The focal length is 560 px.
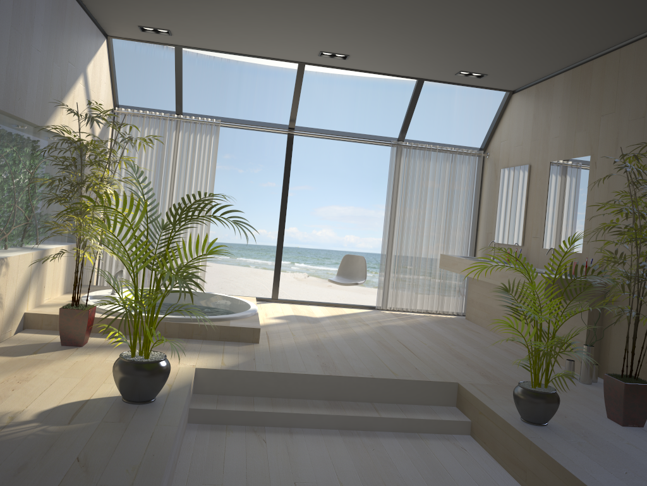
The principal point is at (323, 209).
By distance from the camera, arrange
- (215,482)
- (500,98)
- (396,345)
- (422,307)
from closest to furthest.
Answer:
(215,482) → (396,345) → (422,307) → (500,98)

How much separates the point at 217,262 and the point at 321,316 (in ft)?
36.1

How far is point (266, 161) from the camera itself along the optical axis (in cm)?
1699

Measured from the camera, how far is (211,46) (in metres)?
5.89

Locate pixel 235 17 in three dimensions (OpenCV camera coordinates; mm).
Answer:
(-772, -1690, 4932)

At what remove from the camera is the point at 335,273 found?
1713 cm

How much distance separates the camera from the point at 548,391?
320cm

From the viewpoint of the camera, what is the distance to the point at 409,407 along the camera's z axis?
12.6 feet

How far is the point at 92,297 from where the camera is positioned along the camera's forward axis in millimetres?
5149

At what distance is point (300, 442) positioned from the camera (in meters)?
3.32

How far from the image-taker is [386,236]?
6.84m

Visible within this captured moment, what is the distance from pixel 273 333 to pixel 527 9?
3.36m

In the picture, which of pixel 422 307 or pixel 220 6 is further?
pixel 422 307

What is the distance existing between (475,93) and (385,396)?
47.4 ft

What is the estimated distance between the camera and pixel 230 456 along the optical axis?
9.95 ft

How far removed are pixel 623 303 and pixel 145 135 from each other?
16.8ft

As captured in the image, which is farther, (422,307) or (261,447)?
(422,307)

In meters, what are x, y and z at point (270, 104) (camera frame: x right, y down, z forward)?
(-1.61, -3.20, 17.02)

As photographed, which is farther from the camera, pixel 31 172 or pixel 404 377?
pixel 31 172

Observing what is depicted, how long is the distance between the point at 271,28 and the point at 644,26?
3.07 m

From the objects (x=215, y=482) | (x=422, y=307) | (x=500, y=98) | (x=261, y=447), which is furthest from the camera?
(x=500, y=98)

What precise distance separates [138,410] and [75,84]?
129 inches

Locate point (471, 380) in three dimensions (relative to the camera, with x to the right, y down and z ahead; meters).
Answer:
(1.07, 1.24, 4.06)
